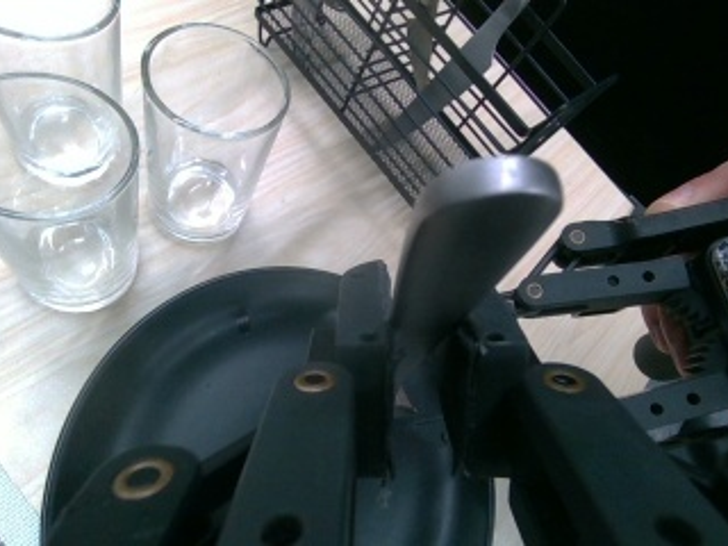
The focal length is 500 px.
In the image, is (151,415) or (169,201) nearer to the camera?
(151,415)

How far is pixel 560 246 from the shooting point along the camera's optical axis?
6.41 inches

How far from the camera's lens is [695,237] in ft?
0.496

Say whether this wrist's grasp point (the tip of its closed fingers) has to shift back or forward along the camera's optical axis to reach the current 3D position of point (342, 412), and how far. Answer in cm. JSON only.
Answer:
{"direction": "back", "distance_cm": 4.7}

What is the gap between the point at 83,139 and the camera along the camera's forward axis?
0.215 metres

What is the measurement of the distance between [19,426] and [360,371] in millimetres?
226

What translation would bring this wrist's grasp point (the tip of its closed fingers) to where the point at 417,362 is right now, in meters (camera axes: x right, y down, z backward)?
(0.001, 0.010, 0.015)

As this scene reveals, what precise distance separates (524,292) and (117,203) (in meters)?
0.149

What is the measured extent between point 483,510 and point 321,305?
140 millimetres

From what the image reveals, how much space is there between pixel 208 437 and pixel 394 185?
0.640ft

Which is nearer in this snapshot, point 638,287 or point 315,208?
point 638,287

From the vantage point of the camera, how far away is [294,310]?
278 millimetres

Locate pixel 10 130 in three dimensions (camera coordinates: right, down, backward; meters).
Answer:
(-0.140, -0.056, -0.193)

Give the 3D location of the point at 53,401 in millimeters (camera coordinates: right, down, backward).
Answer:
(-151, 62, -238)

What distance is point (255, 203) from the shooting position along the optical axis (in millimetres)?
322

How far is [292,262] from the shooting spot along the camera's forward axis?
31.6cm

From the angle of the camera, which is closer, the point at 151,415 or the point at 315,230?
the point at 151,415

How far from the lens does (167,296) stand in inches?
10.93

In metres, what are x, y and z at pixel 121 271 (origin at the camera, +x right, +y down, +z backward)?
(-0.120, -0.001, -0.243)

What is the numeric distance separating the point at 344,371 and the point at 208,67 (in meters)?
0.215

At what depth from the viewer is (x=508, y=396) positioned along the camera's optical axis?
0.256 feet

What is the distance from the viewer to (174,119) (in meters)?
0.198

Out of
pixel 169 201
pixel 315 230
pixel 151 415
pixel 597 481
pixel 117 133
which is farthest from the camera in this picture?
pixel 315 230

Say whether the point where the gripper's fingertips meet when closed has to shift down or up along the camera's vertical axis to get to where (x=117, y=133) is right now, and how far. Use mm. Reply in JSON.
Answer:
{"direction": "up", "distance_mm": 63}

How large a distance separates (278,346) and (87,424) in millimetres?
98

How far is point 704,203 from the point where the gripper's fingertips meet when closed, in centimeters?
10.5

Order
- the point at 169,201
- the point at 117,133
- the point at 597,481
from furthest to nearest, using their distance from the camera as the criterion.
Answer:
1. the point at 169,201
2. the point at 117,133
3. the point at 597,481
